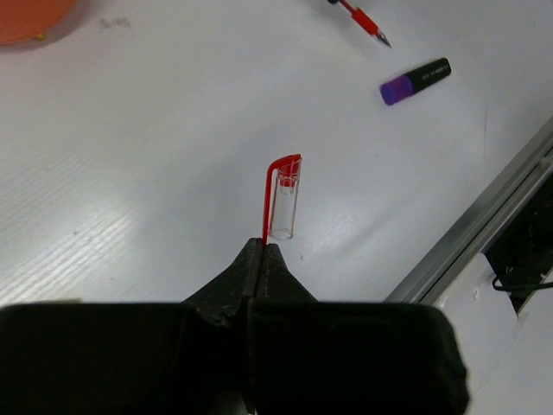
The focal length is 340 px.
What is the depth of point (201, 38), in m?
0.315
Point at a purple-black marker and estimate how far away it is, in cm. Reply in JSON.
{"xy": [417, 79], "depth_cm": 38.7}
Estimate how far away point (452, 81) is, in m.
0.427
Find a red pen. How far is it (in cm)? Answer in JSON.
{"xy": [364, 21], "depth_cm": 36.6}
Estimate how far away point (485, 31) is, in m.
0.448
